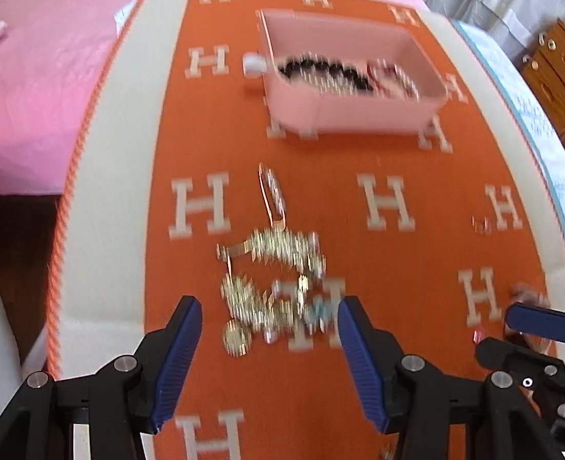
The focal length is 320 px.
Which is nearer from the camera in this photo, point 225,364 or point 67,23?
point 225,364

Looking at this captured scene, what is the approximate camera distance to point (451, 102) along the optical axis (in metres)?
0.323

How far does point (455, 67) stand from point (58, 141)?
0.681 meters

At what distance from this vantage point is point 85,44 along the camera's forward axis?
46.7cm

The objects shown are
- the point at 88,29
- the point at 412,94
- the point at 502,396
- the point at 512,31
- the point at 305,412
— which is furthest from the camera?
the point at 512,31

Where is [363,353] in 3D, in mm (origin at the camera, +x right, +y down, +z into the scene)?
(24, 36, 86)

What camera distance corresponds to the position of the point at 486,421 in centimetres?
5.5

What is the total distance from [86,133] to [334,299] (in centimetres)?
25.8

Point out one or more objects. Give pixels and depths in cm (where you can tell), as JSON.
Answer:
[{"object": "orange blanket", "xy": [408, 253], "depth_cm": 23.7}, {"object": "dark beaded string", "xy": [326, 73]}, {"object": "pink tray", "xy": [310, 109], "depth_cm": 24.4}, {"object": "loose looped strand", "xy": [272, 197]}]

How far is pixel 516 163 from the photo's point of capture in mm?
303

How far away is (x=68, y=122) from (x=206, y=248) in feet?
1.451

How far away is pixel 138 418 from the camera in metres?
0.062

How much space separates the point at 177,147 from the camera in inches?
9.75

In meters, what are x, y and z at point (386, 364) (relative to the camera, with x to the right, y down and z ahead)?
(0.029, 0.037, 0.078)

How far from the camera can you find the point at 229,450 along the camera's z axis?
16.8cm

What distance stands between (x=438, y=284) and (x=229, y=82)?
0.869ft

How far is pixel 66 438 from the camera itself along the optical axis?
0.057 m
